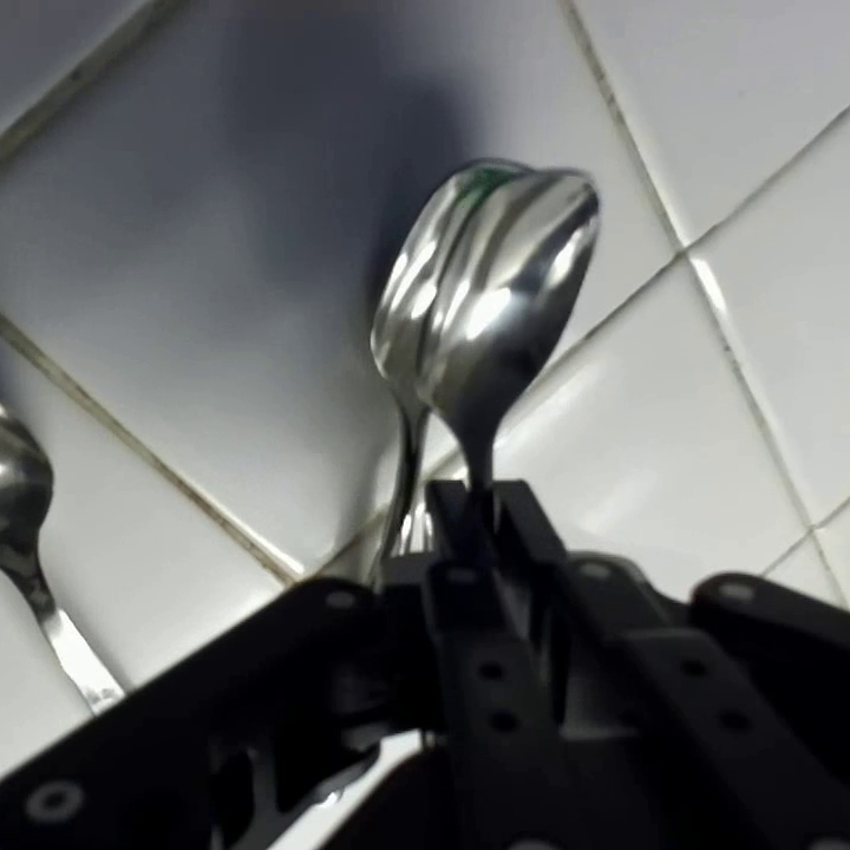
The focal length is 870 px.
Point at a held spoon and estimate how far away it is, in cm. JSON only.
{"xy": [511, 294], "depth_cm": 14.8}
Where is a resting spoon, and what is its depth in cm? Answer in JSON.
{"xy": [406, 294], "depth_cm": 15.1}
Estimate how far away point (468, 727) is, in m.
0.088
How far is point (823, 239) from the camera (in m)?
0.205
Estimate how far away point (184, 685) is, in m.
0.102
